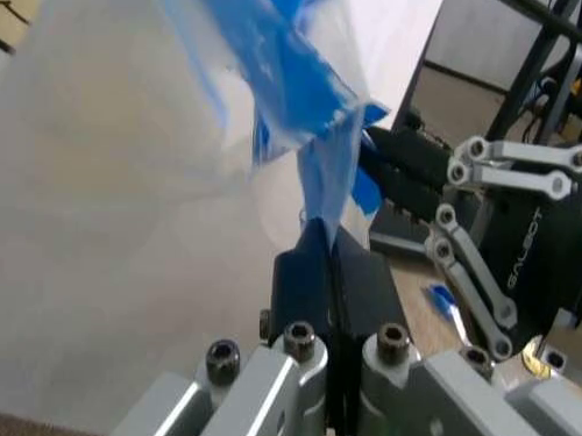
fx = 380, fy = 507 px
Estimate the distance that separates the point at 192,413 and the point at 366,9. Give it in meters. A rough figure will do. Around 0.52 meters, point to point.
How far is the point at 366,9 from where the picture was taken (meters)? A rough figure will do. Close to 0.51 meters.
What's the distance from my viewpoint to the point at 449,321 (meters)? A rough figure will do. Its depth is about 0.97 meters.
how far is it the point at 460,205 to the point at 359,431
Give it in meters. A rough figure will do. approx 0.13 meters
For this image, determine the depth of the point at 359,431. Give it in meters. A rough figure will do. 0.09 meters.
